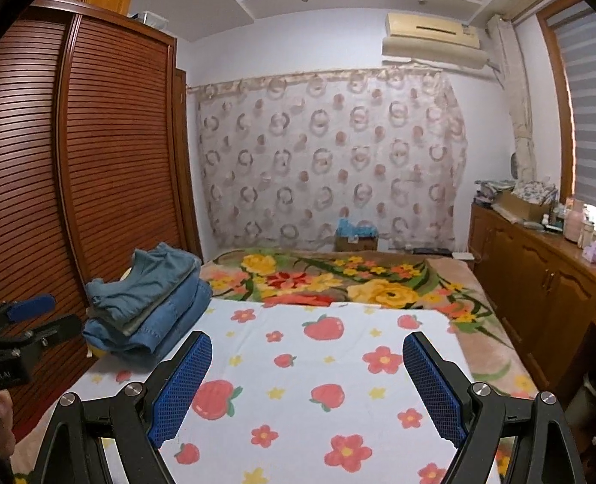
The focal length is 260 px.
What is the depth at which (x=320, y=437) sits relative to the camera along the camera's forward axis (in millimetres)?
310

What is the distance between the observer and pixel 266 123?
2137mm

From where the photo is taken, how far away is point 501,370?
0.596 meters

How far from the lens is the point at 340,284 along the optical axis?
1.266m

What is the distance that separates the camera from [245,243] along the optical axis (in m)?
2.492

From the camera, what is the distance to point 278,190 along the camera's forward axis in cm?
228.3

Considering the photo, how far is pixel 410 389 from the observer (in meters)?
0.373

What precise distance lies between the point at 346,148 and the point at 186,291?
6.090 feet

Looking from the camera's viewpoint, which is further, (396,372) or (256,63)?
(256,63)

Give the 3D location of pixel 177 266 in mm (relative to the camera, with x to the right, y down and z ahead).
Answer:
(-254, 48, 548)

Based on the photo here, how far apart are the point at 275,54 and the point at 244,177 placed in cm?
112.5

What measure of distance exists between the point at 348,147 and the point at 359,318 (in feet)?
5.803

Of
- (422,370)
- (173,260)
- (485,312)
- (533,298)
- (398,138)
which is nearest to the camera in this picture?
(422,370)

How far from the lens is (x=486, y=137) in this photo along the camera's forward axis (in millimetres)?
1771

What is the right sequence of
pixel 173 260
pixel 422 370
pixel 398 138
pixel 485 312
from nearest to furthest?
pixel 422 370 < pixel 173 260 < pixel 485 312 < pixel 398 138

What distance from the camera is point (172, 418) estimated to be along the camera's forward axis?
0.251ft

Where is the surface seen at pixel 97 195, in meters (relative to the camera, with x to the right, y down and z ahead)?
(-0.743, -0.193, 0.824)

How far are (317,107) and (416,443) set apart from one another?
2.207 m

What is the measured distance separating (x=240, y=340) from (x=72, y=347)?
0.658 m

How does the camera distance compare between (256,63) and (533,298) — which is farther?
(256,63)

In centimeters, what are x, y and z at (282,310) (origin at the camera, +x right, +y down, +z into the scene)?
(-3.6, 15.9, 63.6)

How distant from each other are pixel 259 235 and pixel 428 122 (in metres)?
1.717

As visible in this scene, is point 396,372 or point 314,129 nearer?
point 396,372
